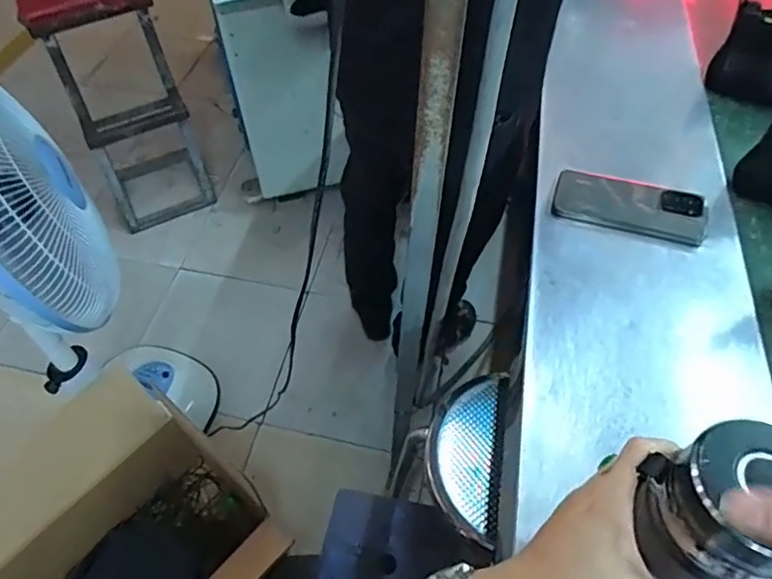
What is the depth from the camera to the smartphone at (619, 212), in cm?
68.3
